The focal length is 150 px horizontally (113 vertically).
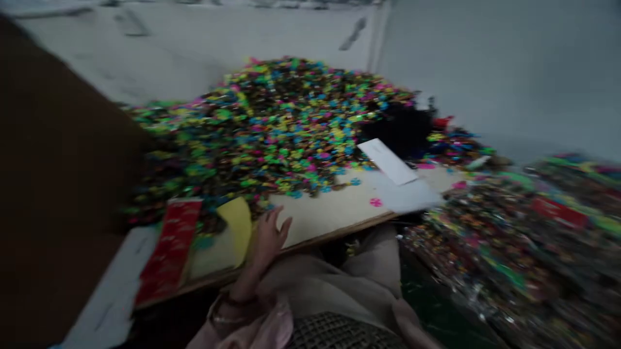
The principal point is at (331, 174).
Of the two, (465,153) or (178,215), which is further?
(465,153)

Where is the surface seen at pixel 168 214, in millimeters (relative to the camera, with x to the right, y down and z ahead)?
(-537, 176, 508)

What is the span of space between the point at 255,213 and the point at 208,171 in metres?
0.280

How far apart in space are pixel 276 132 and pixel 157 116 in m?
0.750

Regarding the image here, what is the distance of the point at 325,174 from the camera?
0.662 m

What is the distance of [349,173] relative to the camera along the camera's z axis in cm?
70.2

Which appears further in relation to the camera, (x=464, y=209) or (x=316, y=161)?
(x=316, y=161)

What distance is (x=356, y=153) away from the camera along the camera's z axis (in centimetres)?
73.0

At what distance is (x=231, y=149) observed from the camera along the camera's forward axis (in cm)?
65.7

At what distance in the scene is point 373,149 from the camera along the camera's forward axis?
710 millimetres

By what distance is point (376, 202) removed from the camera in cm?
56.1

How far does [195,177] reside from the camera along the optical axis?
56.0 cm

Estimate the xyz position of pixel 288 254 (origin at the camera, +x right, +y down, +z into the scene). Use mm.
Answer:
(-127, 318, 460)

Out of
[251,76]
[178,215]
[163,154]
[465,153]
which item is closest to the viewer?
[178,215]

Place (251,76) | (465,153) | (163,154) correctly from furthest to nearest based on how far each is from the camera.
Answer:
(251,76) → (465,153) → (163,154)

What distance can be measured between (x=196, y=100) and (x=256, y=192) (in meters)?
0.883

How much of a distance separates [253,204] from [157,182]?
0.420 meters

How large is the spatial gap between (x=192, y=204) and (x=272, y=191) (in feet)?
0.845

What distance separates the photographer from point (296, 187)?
62.0cm

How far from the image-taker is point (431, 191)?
0.642 metres

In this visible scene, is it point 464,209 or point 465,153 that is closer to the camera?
point 464,209

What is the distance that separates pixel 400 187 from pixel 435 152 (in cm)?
29.4

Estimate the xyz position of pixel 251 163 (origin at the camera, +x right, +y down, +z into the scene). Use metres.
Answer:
(-0.324, -0.055, 0.625)
